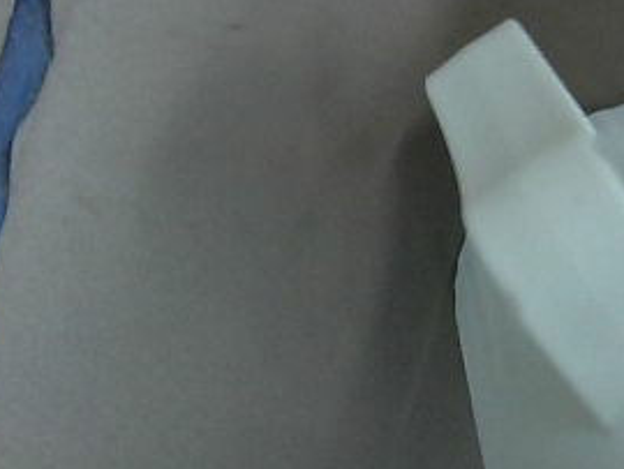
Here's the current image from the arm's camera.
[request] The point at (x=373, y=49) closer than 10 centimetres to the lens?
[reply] No
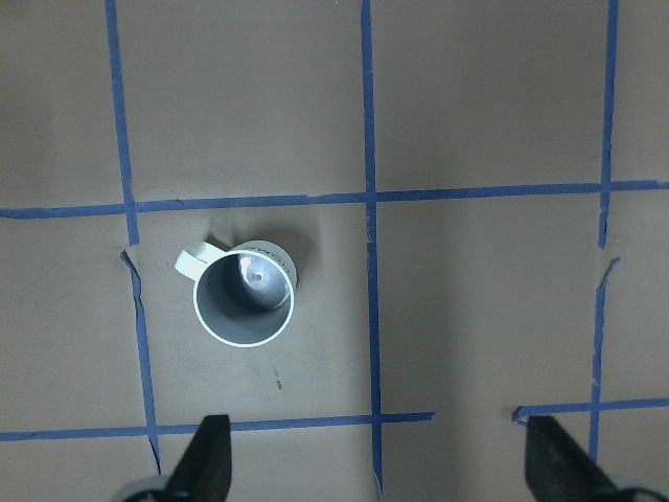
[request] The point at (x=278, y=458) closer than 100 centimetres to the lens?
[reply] Yes
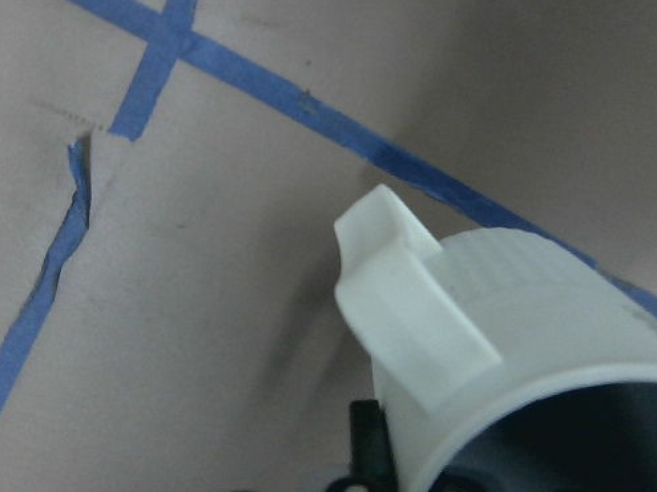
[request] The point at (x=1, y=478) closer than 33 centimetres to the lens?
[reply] Yes
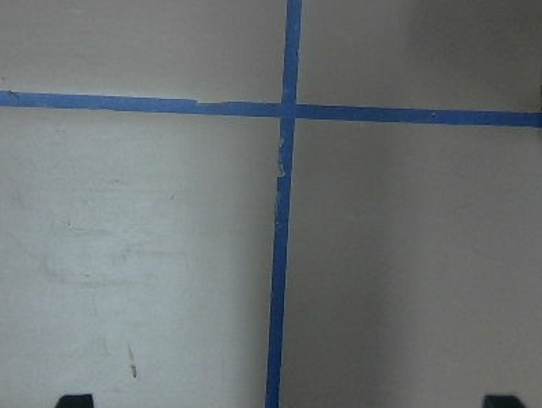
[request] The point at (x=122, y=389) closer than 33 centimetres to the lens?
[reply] No
